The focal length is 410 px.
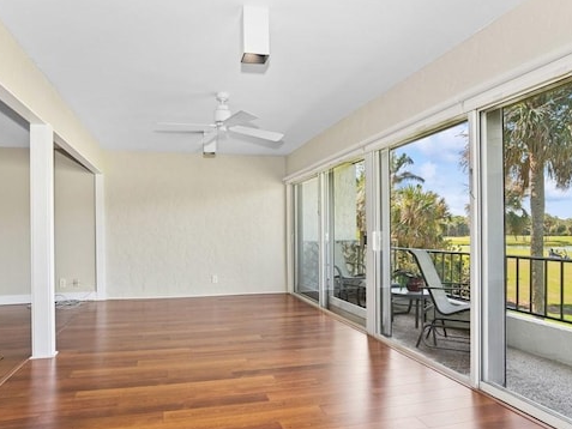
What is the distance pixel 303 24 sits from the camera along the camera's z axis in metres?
2.78

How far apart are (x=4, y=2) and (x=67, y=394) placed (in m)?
2.52

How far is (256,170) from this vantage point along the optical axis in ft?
24.6

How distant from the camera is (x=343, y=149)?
16.6 ft

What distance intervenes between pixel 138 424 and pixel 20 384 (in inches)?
50.2

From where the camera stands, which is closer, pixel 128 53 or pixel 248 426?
pixel 248 426

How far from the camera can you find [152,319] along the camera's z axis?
5288mm

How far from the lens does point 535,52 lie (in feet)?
7.84

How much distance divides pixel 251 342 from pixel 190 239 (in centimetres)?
334

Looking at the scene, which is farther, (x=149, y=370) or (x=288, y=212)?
(x=288, y=212)

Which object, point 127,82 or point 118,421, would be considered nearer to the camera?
point 118,421

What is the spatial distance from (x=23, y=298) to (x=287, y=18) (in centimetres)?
614

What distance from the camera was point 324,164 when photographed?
571 centimetres

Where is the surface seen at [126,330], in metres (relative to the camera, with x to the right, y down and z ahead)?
(-1.83, 1.33, 4.73)

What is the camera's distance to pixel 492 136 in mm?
2885

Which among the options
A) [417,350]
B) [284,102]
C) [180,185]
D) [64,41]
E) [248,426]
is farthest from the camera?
[180,185]

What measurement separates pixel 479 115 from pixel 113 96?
3400mm

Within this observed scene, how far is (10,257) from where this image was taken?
644cm

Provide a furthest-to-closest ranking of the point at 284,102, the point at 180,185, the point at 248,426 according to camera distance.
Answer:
the point at 180,185, the point at 284,102, the point at 248,426

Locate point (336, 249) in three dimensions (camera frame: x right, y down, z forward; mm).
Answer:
(702, 498, 5757)

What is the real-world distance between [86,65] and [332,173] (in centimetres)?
339

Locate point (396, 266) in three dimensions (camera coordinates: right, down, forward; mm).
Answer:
(1129, 537, 4209)

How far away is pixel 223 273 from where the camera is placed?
7232 mm
